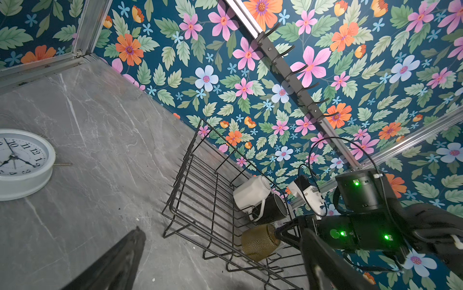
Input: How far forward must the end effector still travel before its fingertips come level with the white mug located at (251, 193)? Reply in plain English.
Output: Only counting the approach direction, the white mug located at (251, 193) is forward of the fingertip plane by 33.5cm.
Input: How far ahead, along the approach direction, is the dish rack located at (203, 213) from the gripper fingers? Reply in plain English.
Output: The dish rack located at (203, 213) lies ahead of the gripper tips, along the gripper axis, by 27.0cm.
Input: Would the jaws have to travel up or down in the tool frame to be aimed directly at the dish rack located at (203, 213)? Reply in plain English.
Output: To aim directly at the dish rack located at (203, 213), the end effector must shift, in its own frame, down.
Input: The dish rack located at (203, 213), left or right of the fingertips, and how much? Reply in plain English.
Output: The arm's lateral step to align the jaws with the dish rack located at (203, 213) is 4.9cm to the left.
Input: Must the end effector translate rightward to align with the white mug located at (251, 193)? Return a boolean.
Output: true
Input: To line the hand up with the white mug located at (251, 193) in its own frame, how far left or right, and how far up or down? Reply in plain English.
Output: To line the gripper up with the white mug located at (251, 193) in its own frame, it should move 9.8cm to the right and 26.7cm down.
